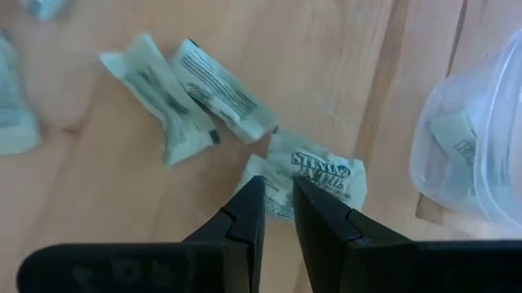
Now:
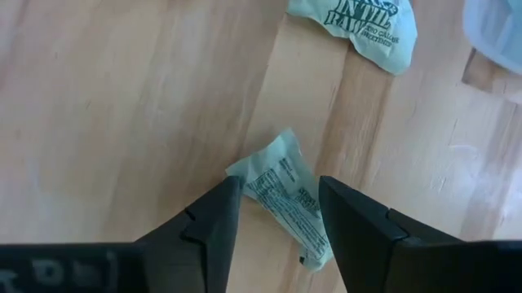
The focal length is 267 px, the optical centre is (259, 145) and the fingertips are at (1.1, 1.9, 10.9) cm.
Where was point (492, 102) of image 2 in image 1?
[443, 231]
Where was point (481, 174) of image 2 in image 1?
out of view
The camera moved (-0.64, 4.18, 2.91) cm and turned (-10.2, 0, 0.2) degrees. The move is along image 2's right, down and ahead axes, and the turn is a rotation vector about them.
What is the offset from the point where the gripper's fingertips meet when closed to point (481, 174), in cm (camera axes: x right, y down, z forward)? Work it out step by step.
Match in image 1: out of view, so can't triangulate
Depth by eye ≈ 12.3 cm
Right of the camera ≈ 10.4 cm
Down from the camera ≈ 1.4 cm
Offset = (right, down, depth) − fingertips = (10.4, 1.4, 12.3) − (1.1, 1.9, 10.9) = (9.3, -0.5, 1.4) cm
Would closing now pinch that exact spot? no
